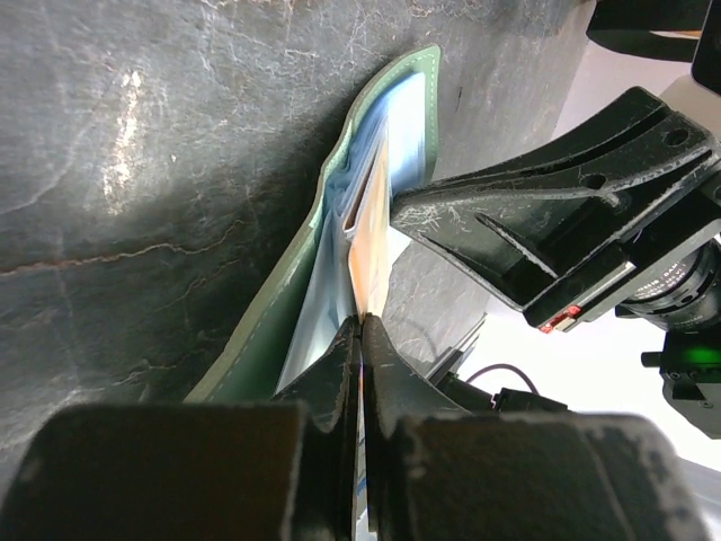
**Which is the closer of the two, the surface at (693,21) or the surface at (70,401)?**
The surface at (70,401).

**What distance is there between the surface at (85,225) and the surface at (693,21)?**
About 52.8 centimetres.

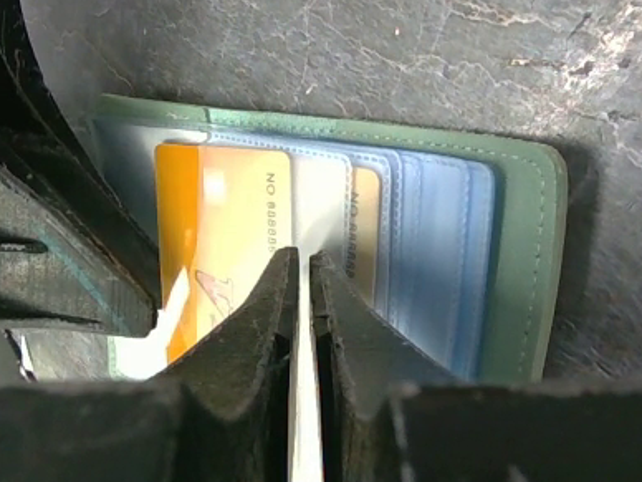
**Which is the closer of the two, the surface at (76,305) or the surface at (576,96)?**
The surface at (576,96).

**What distance is there between the surface at (392,249) and the surface at (576,96)?**
About 4.8 centimetres.

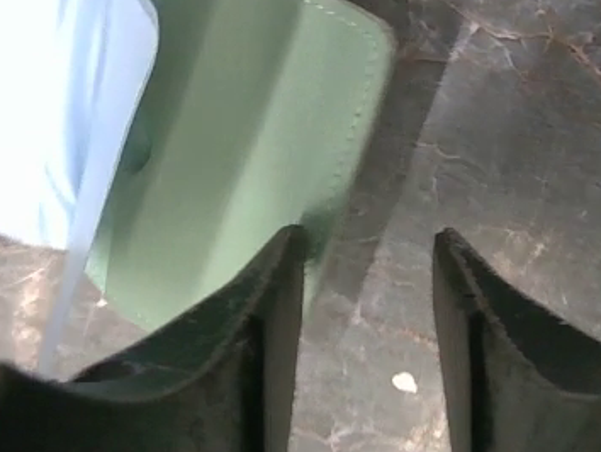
**Which is the closer of the two, the surface at (486,429) or the surface at (379,323)?**
The surface at (486,429).

**What distance is there between the surface at (2,415) and the surface at (379,323)?**
About 15.3 centimetres.

